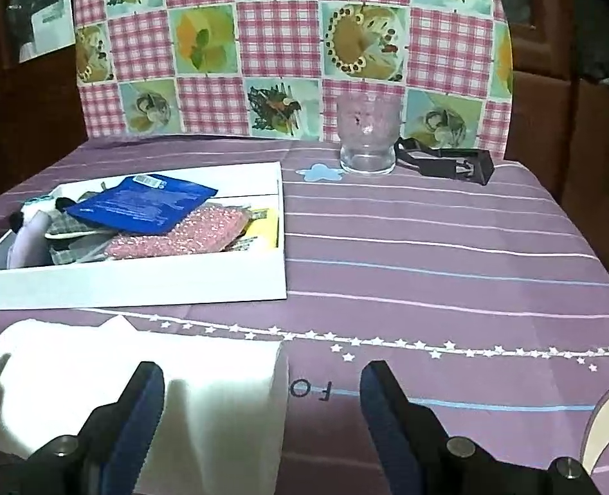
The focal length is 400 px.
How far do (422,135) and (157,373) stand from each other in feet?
1.857

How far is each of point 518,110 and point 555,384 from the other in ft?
1.572

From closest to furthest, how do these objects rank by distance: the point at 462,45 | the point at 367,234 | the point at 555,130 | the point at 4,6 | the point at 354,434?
the point at 354,434 < the point at 367,234 < the point at 462,45 < the point at 555,130 < the point at 4,6

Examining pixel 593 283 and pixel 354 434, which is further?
pixel 593 283

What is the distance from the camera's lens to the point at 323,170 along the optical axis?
19.99 inches

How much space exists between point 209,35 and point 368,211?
0.387 m

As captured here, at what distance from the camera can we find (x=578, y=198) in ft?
1.801

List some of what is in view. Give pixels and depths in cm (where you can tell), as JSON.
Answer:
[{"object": "tray", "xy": [136, 282], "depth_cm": 25.6}, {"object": "glass", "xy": [367, 134]}, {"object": "black clip", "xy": [449, 163], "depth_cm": 47.3}]

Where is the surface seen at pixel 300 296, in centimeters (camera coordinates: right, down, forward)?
(-0.3, 3.5, 27.8)

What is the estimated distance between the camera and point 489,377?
205 mm

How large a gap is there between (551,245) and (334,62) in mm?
384

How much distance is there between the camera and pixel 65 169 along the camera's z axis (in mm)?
608

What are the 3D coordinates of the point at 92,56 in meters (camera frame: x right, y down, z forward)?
(-0.379, -0.363, 0.594)

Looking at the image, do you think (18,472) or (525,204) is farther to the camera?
(525,204)

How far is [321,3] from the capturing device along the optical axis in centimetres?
47.3

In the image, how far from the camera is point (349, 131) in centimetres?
47.1

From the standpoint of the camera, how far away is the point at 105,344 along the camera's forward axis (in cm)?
14.5

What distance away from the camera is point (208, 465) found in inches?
4.85
